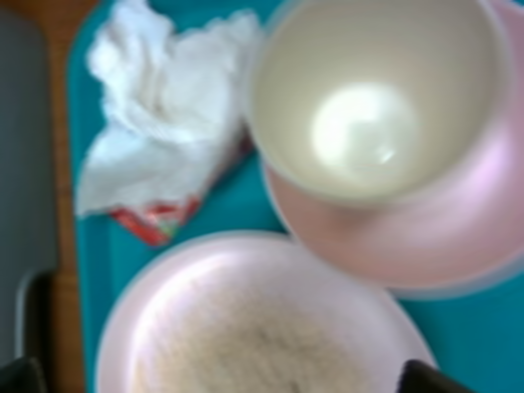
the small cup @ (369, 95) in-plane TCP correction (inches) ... right: 2.8, then up: 1.8
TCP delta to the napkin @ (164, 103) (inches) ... left: 1.2, then up: 1.6, then forward: 6.2
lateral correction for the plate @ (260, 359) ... right
